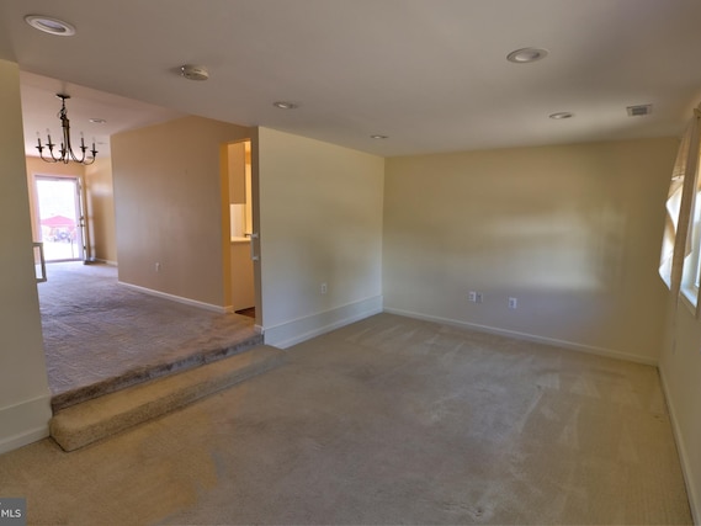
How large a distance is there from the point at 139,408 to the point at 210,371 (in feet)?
2.19

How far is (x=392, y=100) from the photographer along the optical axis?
2640 mm

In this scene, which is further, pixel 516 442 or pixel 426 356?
pixel 426 356

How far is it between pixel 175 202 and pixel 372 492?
4.27 metres

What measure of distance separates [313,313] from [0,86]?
10.7ft

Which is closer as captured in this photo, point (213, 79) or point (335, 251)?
point (213, 79)

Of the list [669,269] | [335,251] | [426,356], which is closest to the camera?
[669,269]

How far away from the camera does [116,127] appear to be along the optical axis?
199 inches

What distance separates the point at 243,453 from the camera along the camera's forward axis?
2238 mm

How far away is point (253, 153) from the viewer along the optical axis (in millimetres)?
3606

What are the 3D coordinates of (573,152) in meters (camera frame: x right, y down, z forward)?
(2.31, -1.15, 4.03)

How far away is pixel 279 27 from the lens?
1613mm

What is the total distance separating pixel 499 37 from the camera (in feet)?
5.59

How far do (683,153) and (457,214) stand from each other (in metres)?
2.35

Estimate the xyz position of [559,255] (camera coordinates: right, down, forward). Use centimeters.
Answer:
(225, -8, 418)

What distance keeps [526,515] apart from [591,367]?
2.38 m

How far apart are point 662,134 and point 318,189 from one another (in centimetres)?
329

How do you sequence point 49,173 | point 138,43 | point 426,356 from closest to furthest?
1. point 138,43
2. point 426,356
3. point 49,173

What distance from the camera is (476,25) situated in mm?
1601

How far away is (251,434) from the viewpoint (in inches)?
96.2

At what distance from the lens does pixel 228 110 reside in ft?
9.63

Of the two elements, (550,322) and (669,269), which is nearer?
(669,269)

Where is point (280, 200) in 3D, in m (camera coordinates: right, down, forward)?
(-0.72, -0.64, 3.84)
